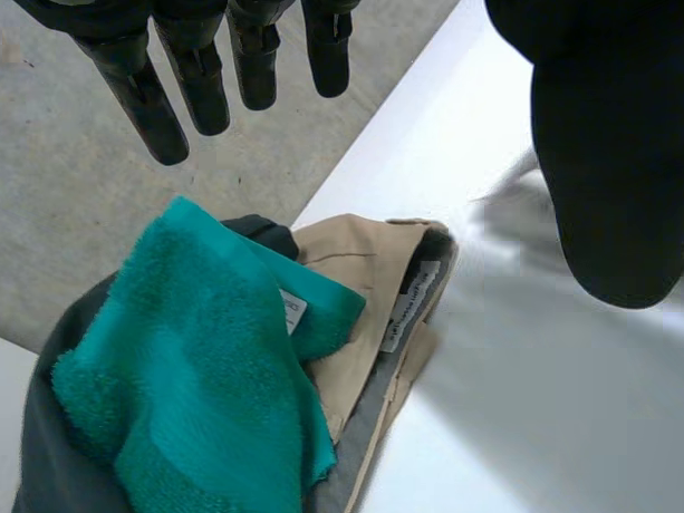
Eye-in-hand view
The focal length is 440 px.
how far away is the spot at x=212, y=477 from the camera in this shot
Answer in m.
Estimated at 0.201 m.
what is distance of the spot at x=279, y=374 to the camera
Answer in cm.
Depth: 23.3 cm.
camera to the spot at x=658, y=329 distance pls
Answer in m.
Roughly 0.170 m from the viewpoint.
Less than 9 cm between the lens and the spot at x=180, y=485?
no
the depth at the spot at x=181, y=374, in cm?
21.8 cm, roughly.
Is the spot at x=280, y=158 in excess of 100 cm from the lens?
no
